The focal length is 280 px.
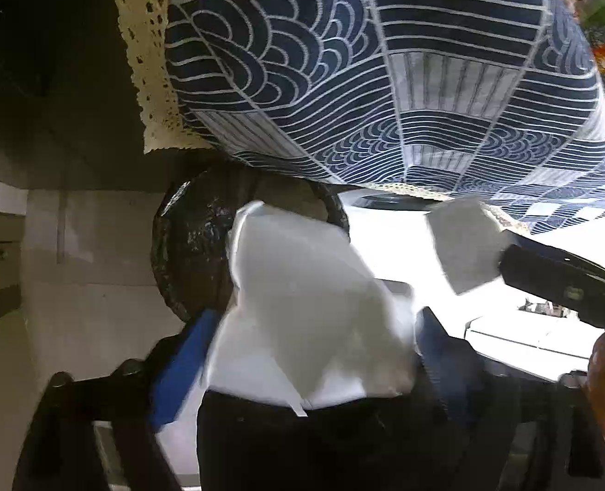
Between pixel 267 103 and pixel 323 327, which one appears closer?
pixel 323 327

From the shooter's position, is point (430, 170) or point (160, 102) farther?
point (430, 170)

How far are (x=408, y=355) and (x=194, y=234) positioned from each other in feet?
1.090

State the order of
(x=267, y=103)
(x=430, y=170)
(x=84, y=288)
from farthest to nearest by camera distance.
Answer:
(x=84, y=288) → (x=430, y=170) → (x=267, y=103)

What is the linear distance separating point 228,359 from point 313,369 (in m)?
0.032

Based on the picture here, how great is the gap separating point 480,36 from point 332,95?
8.5cm

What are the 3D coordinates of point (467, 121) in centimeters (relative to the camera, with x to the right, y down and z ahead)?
(12.1, -9.1, 16.9)

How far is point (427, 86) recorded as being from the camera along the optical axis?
0.455ft

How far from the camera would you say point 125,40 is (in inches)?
3.94

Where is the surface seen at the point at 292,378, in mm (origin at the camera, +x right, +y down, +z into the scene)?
(-4, 48, 96)

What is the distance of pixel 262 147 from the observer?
197 millimetres

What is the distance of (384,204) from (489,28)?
25.18 inches

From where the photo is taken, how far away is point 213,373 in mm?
97

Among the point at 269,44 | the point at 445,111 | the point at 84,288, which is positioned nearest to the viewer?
the point at 269,44

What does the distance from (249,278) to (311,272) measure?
23 millimetres

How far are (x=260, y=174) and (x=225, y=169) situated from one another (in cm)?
5.8

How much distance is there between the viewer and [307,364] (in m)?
0.093

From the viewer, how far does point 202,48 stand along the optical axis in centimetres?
9.0

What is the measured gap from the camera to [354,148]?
226 mm

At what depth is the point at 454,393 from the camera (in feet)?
0.220

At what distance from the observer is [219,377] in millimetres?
97

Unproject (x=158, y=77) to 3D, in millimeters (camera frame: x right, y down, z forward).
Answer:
(-97, -109, 146)
